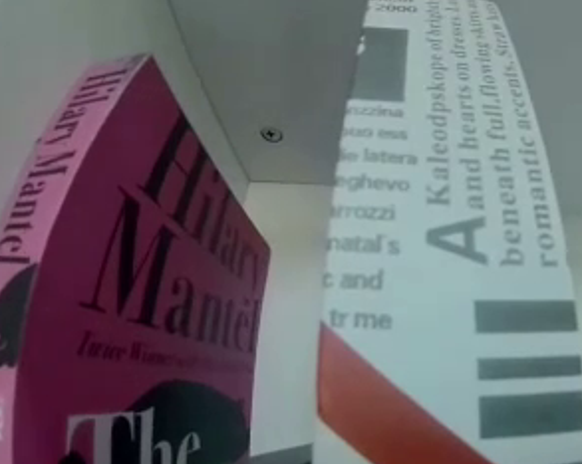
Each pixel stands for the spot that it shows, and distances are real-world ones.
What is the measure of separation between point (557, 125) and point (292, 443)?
271 mm

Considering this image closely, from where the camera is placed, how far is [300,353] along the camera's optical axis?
202 millimetres

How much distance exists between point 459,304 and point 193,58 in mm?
184

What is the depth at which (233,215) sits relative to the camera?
177mm

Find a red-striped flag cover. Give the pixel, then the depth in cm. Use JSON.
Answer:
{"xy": [447, 387], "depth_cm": 4.6}

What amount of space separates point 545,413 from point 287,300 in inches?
7.56

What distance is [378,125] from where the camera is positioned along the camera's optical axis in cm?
8.1

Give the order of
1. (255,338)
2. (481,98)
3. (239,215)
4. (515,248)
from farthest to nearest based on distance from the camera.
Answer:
1. (255,338)
2. (239,215)
3. (481,98)
4. (515,248)

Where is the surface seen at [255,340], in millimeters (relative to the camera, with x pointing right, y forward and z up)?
(-27, 208, -73)

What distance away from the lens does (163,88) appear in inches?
4.41

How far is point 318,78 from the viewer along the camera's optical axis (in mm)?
168

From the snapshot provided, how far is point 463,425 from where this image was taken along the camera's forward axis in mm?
41

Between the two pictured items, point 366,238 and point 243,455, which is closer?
point 366,238

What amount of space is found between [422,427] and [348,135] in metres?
0.074

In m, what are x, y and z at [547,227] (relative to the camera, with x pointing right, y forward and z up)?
(0.059, 0.054, 0.004)

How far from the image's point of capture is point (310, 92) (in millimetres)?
177

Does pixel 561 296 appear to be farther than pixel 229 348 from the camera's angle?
No

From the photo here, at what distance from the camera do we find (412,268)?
6.0cm
